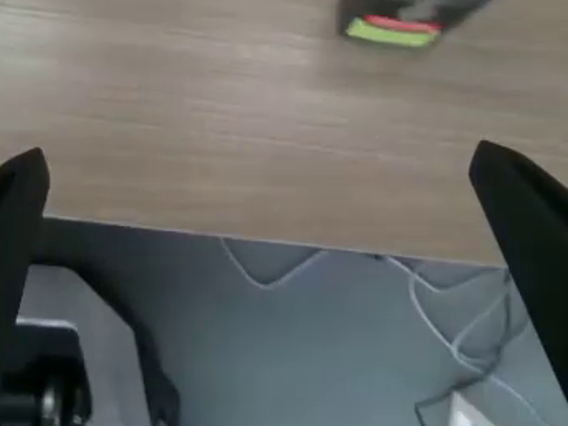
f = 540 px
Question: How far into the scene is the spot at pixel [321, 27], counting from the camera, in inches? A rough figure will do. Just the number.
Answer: 14

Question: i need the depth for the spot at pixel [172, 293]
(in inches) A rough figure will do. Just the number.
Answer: 42

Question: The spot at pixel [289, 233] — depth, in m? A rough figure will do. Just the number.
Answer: 0.37

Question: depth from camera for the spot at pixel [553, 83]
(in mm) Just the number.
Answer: 386

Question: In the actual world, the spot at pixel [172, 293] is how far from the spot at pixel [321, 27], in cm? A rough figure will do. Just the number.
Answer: 79

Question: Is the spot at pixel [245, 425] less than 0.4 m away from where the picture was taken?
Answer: no

